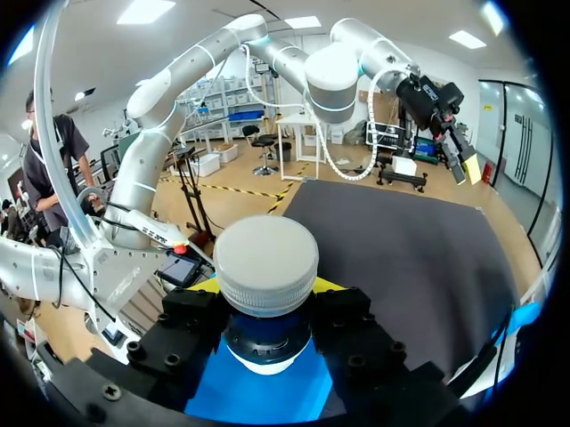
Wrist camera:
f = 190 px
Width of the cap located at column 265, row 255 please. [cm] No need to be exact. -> 4 cm.
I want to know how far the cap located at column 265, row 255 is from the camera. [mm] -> 75 mm.
